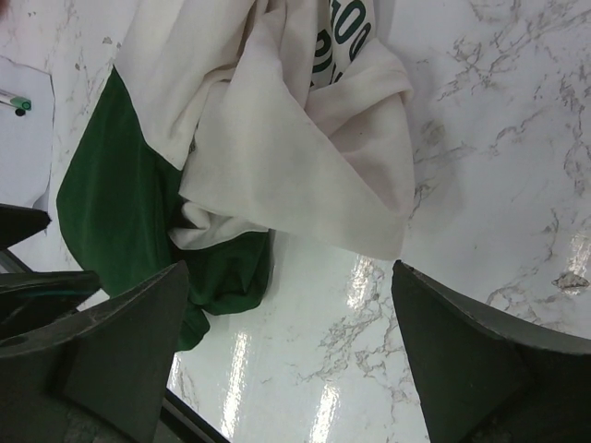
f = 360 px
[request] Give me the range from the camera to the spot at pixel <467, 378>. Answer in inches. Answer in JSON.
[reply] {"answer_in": 3.4}
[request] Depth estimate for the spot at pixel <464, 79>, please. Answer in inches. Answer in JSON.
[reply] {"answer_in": 7.1}
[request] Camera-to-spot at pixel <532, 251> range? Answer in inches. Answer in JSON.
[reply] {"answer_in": 6.7}
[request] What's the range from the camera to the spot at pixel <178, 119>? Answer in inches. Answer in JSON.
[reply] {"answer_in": 8.3}
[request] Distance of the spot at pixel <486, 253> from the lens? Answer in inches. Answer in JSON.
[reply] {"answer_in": 7.2}
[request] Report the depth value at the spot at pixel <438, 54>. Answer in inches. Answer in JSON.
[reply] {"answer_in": 7.3}
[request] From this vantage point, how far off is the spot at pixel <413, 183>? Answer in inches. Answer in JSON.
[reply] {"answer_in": 7.5}
